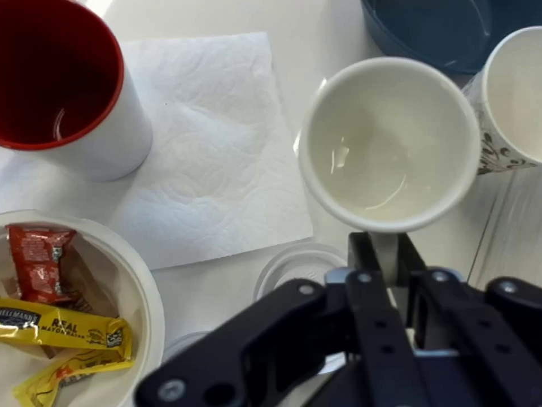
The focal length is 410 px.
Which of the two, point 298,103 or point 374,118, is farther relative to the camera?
point 298,103

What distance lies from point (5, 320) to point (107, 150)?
0.391 feet

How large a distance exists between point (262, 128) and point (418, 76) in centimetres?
20.0

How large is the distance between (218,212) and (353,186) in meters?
0.166

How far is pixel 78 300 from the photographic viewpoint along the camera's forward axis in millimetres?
294

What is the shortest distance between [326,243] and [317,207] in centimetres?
3.0

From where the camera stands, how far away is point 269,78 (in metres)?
0.341

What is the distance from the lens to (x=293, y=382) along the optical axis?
116mm

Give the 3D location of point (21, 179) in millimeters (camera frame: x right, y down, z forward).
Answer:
(-178, -17, 316)

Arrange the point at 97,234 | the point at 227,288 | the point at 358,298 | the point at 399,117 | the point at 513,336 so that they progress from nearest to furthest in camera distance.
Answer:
the point at 513,336, the point at 358,298, the point at 399,117, the point at 97,234, the point at 227,288

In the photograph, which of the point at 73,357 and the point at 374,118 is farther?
the point at 73,357

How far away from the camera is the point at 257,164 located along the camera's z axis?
1.080ft

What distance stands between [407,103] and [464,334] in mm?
93

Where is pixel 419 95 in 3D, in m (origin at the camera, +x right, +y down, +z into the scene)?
(0.055, -0.040, 0.149)

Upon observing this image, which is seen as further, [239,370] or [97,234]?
[97,234]

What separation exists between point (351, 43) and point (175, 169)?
18.1 cm

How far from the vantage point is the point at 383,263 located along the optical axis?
0.503 ft

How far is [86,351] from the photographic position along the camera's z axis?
291 millimetres

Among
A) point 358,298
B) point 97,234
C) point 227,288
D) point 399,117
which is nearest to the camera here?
point 358,298

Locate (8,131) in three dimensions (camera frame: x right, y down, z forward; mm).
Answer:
(-153, -42, 259)

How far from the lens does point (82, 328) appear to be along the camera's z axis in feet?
0.925

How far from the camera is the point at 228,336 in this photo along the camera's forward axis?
0.331ft

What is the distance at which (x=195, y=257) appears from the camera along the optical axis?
0.317m
